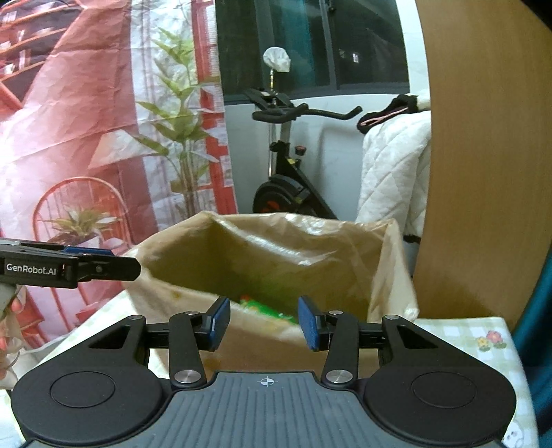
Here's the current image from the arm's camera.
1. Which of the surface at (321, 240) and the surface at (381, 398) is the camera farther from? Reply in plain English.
That would be the surface at (321, 240).
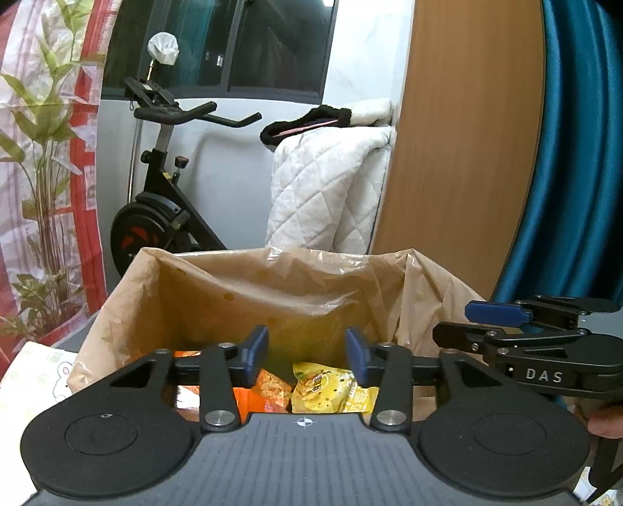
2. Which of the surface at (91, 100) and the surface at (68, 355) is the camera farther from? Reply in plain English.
That would be the surface at (91, 100).
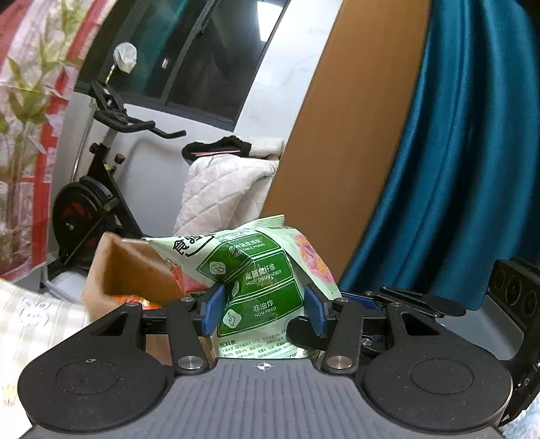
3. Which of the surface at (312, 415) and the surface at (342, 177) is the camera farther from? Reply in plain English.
That would be the surface at (342, 177).
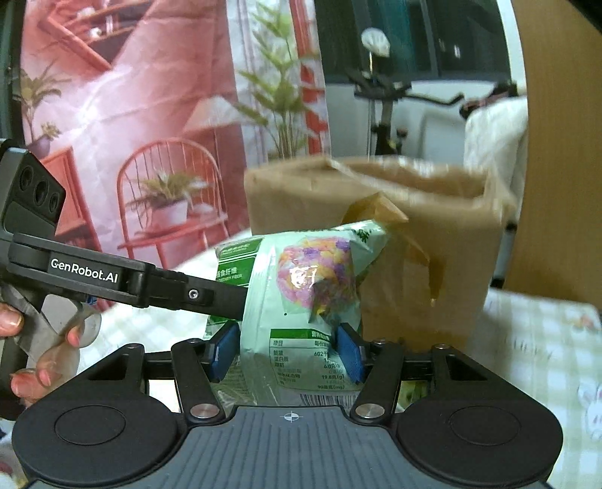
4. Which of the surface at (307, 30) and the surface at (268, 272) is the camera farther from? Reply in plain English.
That would be the surface at (307, 30).
